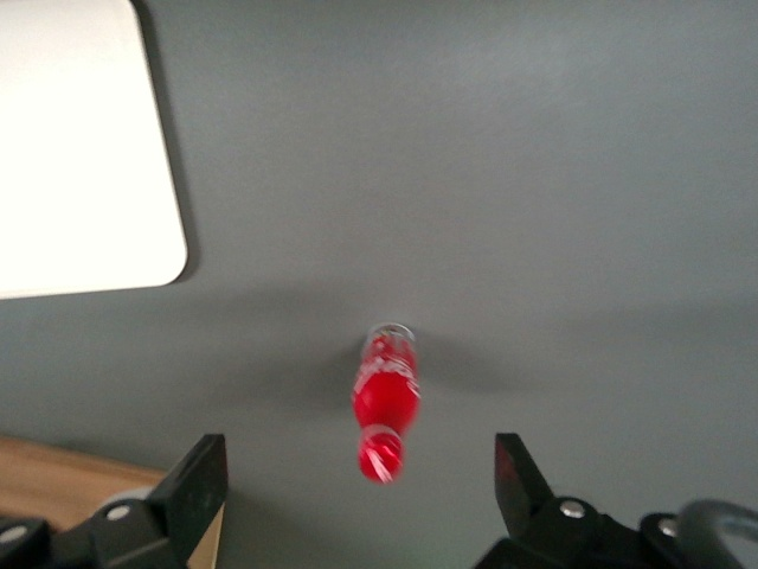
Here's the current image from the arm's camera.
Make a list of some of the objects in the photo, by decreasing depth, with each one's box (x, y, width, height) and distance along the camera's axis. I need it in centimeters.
1. white rectangular board: [0, 0, 187, 299]; 41.1 cm
2. red soda bottle: [353, 324, 66, 160]; 31.8 cm

